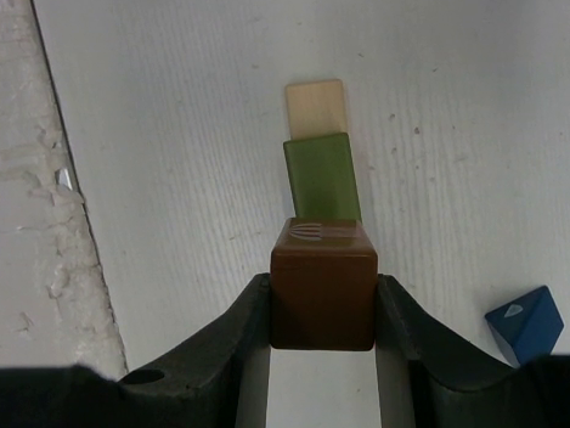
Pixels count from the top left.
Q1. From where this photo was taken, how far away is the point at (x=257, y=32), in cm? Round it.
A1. Estimated at 25 cm.

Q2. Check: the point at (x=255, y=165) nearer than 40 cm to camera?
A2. Yes.

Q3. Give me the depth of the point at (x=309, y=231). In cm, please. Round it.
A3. 16 cm, roughly.

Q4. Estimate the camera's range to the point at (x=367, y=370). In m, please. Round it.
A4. About 0.28 m.

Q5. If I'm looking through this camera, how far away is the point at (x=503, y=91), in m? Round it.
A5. That's 0.25 m.

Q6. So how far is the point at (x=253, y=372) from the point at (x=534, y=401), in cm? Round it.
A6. Close to 7 cm.

